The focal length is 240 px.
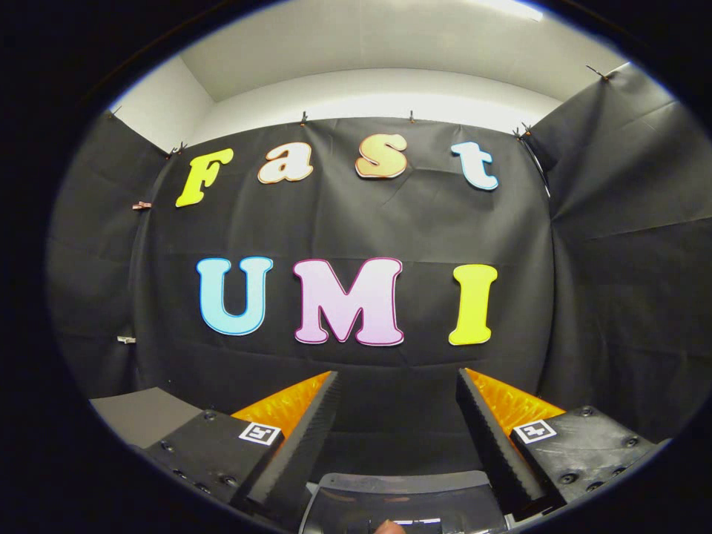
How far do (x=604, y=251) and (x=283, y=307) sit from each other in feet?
3.22

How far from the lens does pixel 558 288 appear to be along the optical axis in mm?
595

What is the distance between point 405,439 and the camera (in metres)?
0.55

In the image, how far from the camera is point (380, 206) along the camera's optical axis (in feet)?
2.22

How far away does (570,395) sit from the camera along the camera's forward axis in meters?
0.45

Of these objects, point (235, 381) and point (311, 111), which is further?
point (311, 111)

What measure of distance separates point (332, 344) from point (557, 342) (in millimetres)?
721

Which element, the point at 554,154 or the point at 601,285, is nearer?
the point at 601,285

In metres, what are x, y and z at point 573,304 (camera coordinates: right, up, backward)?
(0.700, -0.136, -0.549)

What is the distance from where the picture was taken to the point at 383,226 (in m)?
0.67

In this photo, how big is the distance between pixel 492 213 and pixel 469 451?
0.94 meters

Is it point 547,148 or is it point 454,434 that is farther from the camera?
point 547,148

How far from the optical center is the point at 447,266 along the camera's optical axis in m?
0.63

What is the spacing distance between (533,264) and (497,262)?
0.14 m

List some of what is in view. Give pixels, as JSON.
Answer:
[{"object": "small square marker tag", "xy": [260, 433]}]

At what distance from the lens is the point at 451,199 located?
0.67 m

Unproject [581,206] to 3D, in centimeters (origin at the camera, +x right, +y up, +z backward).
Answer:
(74.4, 25.7, -53.5)

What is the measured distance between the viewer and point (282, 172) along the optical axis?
70.5 cm
